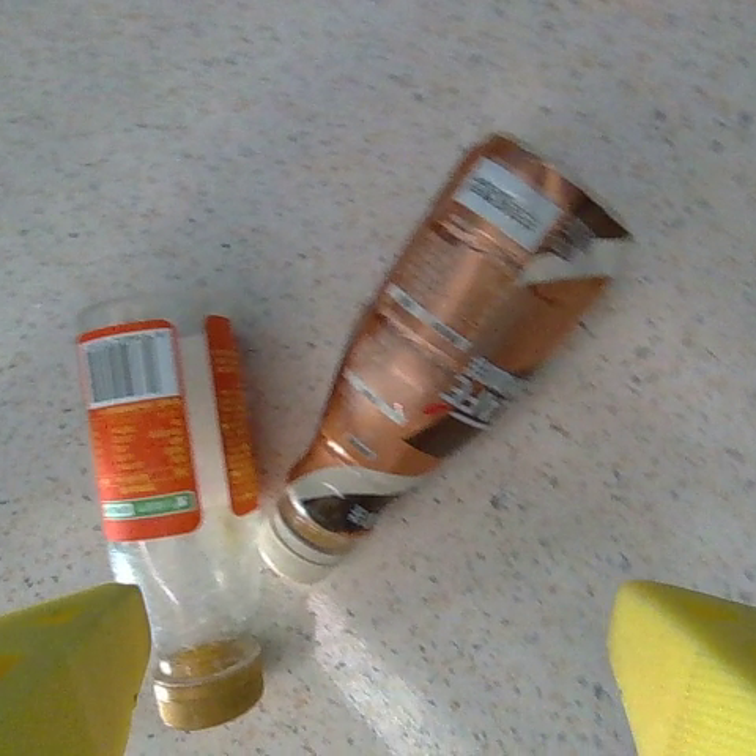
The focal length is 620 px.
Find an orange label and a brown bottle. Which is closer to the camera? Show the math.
Orange label: pixel (133, 378), depth ≈ 21.3 cm
Brown bottle: pixel (493, 279), depth ≈ 17.3 cm
Comparison: 17.3 < 21.3
Closer: brown bottle
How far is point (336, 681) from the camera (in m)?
0.245
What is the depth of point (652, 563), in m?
0.208
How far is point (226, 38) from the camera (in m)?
0.281
